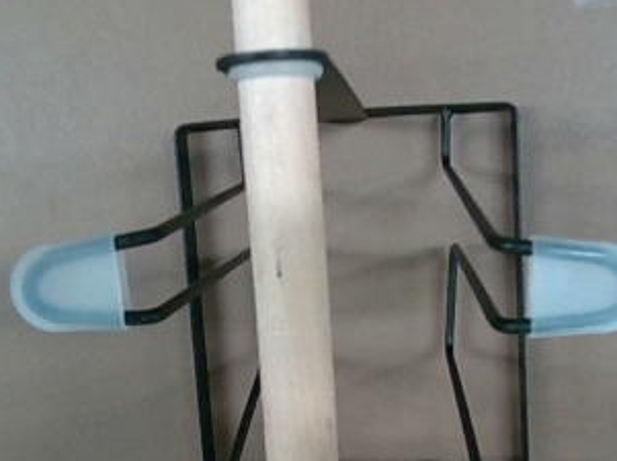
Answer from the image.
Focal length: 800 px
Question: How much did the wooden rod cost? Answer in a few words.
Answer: Can't tell from the photo.

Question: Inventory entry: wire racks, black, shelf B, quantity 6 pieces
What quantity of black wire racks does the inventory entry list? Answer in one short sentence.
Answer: The entry lists 6 pieces.

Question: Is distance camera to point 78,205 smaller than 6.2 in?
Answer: Nope

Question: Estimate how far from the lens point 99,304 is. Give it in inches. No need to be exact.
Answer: 7

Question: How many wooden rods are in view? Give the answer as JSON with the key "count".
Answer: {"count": 1}

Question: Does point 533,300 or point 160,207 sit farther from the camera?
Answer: point 160,207

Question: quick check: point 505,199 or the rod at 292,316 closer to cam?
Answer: rod at 292,316

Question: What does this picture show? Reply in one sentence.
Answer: A pale wooden rod passes through a ring on a black wire frame, which has clear, bluish rounded caps on its side arms, against a plain brownish-grey background.

